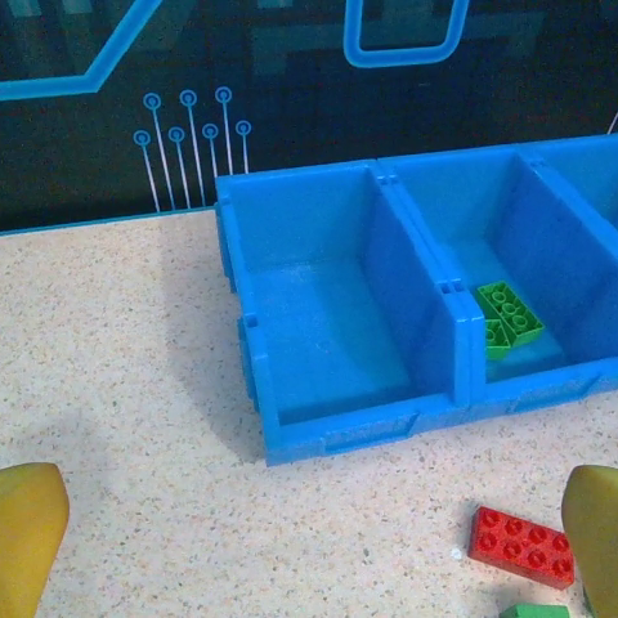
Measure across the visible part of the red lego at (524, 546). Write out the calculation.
Actual span ≈ 3.5 cm
Edges: (515, 573), (532, 523)
Apparent span = √((532 − 515)² + (573 − 523)²) = 53 px
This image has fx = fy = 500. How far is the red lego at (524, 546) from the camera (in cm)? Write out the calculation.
Distance from the camera = focal length × actual span / apparent span = 500 × 3.5 / 53 = 33.0 cm
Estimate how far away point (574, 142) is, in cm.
50.5
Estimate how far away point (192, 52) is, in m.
0.490
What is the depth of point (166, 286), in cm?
51.1
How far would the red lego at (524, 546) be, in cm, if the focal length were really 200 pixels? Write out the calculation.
Distance from the camera = focal length × actual span / apparent span = 200 × 3.5 / 53 = 13.2 cm
